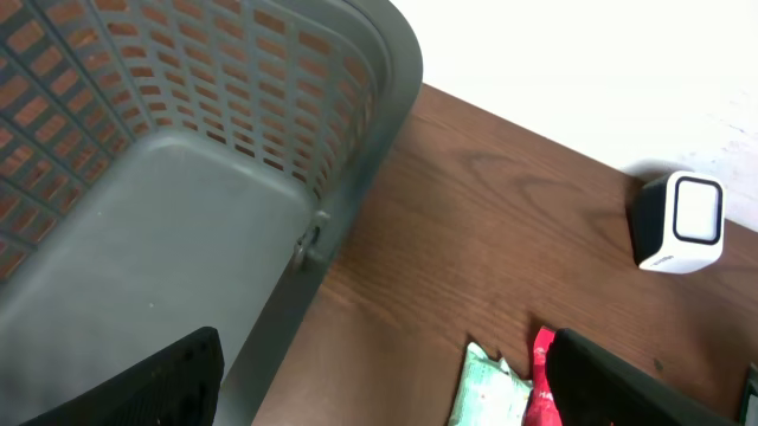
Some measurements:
how far is the grey basket at (391,71) in front of gripper along the direction its pointing
A) 0.635 meters B) 0.326 meters C) 0.086 meters D) 0.168 meters
Answer:
D
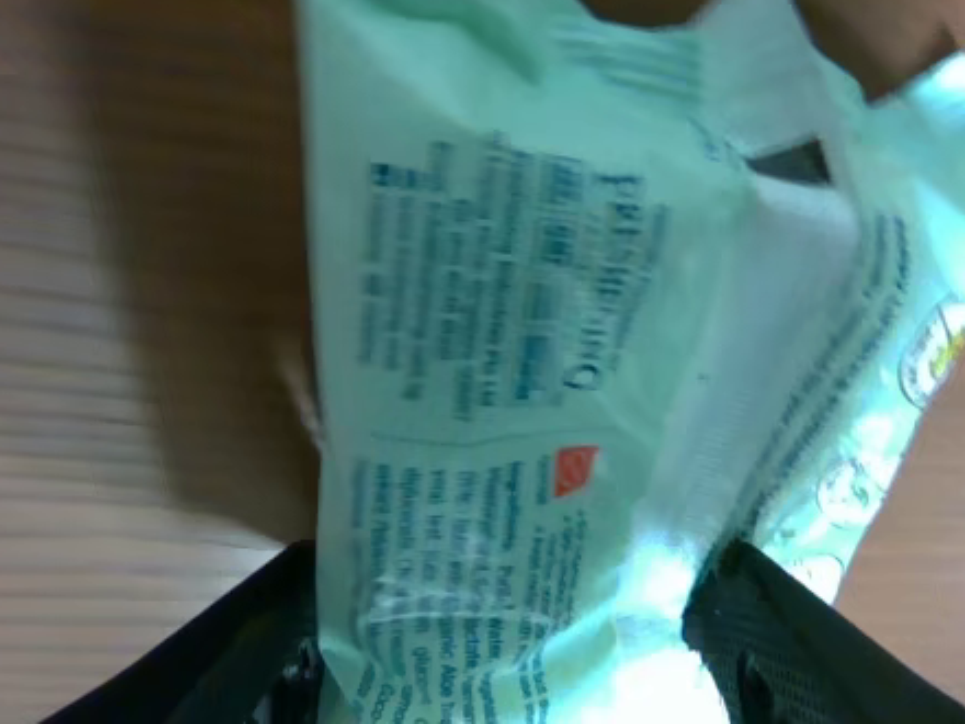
how far is the mint-green pouch at (555,262) in front of gripper along the direction its pointing
Answer:
0.006 meters
